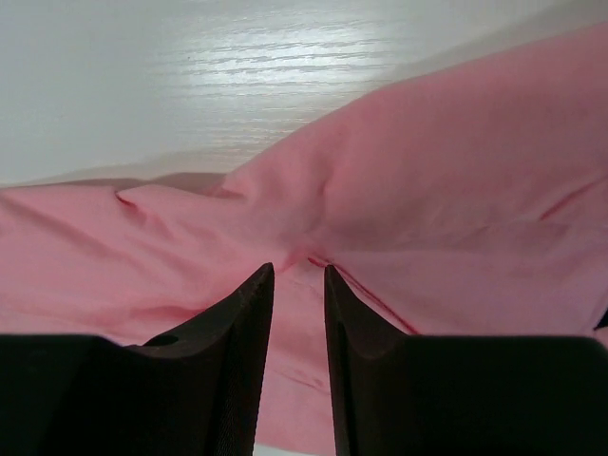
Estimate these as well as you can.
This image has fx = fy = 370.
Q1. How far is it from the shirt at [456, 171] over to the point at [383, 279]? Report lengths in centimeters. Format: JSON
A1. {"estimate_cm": 5.8}

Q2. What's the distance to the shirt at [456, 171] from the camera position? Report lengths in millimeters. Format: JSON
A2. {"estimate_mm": 138}

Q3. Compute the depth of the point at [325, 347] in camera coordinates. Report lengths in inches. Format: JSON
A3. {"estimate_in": 7.7}

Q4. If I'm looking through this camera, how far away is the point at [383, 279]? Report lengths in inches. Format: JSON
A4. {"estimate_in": 6.6}

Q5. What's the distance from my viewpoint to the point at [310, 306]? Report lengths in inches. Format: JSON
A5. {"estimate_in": 7.3}

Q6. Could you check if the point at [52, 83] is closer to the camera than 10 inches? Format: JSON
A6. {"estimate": true}

